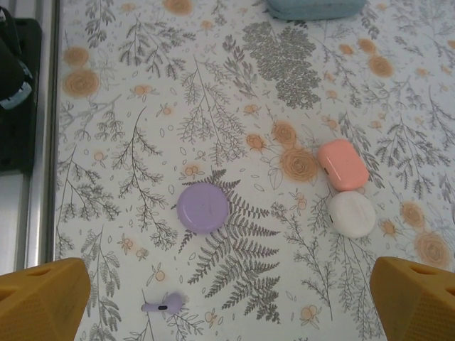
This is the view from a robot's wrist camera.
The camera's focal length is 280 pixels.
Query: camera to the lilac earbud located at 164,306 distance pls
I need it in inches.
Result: 9.1in or so.
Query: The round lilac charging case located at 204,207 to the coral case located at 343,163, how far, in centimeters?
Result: About 16.0cm.
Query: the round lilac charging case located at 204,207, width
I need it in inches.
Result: About 2.0in across.
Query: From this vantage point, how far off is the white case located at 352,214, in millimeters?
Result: Depth: 286mm.
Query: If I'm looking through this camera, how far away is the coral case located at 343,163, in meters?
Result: Approximately 0.308m.
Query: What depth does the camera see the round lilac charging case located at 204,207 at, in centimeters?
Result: Somewhere near 26.7cm.
